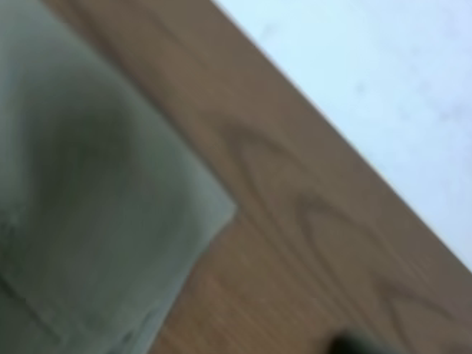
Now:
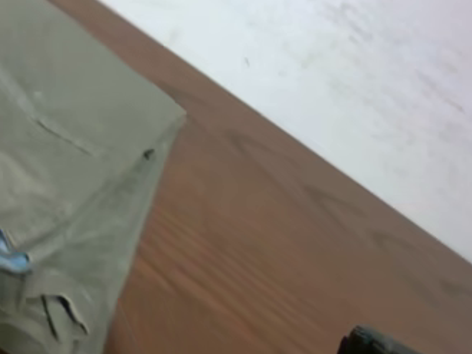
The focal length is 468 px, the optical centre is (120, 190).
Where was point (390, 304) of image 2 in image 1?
out of view
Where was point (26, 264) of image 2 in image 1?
out of view
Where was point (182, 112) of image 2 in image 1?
[226, 216]
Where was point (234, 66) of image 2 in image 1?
[342, 91]
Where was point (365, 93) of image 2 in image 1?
out of view
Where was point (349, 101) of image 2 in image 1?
out of view
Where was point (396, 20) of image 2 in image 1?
out of view
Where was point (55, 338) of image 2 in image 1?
out of view
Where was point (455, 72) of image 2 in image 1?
out of view
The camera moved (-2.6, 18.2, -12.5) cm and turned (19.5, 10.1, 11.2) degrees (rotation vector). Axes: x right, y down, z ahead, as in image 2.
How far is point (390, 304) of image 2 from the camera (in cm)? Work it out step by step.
Match in image 1: out of view, so can't triangulate
Estimated depth ≈ 44.6 cm
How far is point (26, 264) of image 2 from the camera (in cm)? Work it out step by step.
Match in image 1: out of view, so can't triangulate
Estimated depth ≈ 24.3 cm
